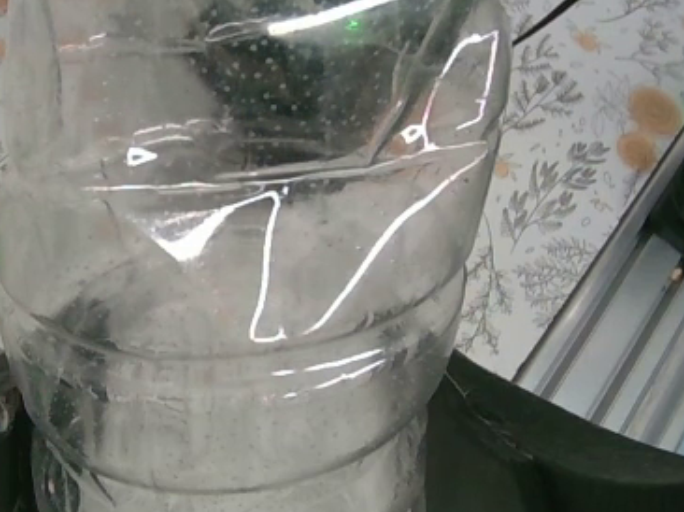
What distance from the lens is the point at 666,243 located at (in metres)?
0.493

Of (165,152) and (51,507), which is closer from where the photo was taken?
(165,152)

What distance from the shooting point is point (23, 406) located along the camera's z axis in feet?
0.297

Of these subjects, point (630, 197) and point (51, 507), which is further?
point (630, 197)

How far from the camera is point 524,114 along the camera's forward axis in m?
0.499

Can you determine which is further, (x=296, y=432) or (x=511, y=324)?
(x=511, y=324)

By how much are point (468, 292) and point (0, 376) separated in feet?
1.174

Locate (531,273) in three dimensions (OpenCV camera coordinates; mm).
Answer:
(110, 10, 453)

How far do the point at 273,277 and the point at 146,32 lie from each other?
1.00 inches

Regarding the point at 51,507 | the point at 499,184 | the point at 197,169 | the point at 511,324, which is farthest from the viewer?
the point at 499,184

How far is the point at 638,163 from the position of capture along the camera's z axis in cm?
51.1

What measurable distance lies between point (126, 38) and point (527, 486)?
0.054 metres

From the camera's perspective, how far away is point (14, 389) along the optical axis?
9.3cm

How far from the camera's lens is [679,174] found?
1.670ft

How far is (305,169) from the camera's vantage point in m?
0.065

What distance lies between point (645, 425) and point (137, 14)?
430mm

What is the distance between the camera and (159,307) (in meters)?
0.066

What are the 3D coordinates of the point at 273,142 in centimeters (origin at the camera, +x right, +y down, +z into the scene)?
(-0.6, -1.0, 6.5)

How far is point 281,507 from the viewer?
78mm

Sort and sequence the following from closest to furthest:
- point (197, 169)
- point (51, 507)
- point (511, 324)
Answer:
point (197, 169) < point (51, 507) < point (511, 324)

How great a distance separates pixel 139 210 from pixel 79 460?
0.032 m

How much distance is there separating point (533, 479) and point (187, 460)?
32mm

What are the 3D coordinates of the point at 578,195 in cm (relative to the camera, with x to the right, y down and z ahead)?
(14.7, -3.9, 48.7)
